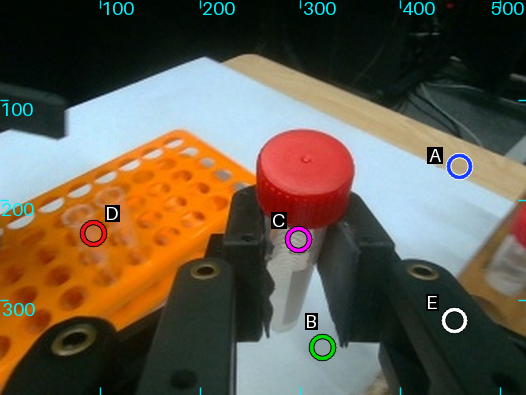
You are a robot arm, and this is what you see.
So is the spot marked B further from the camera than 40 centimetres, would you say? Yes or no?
no
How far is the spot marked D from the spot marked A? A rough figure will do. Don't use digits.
thirty-eight centimetres
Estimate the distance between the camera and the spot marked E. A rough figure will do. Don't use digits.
six centimetres
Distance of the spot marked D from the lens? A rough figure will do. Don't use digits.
nineteen centimetres
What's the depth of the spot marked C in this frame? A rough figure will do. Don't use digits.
eight centimetres
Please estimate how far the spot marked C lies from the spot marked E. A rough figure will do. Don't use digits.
three centimetres
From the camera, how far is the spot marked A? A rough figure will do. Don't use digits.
forty centimetres
